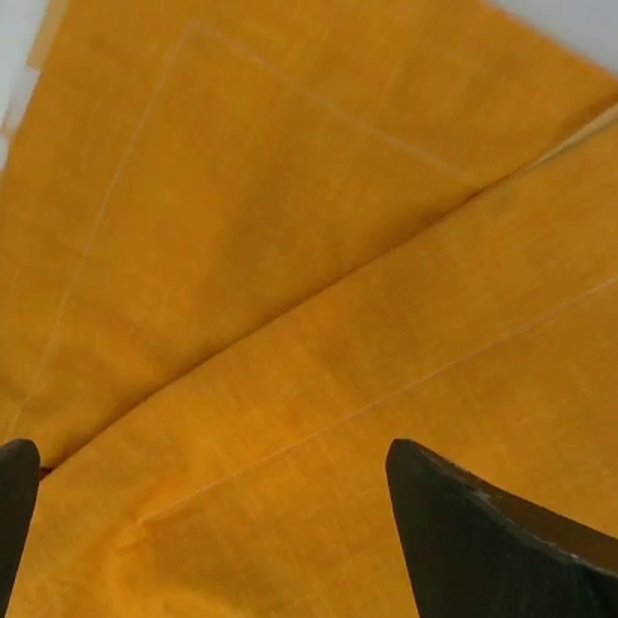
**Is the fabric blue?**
No, the fabric is orange-yellow.

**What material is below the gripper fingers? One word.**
Fabric

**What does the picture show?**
A close view of folded orange-yellow fabric with faint lines on it, with two dark gripper fingers at the lower edge and white areas in the upper corners.

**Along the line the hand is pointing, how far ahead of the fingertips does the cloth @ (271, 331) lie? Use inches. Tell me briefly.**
That'd be 3.0 in.

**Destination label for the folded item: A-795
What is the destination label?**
It is A-795.

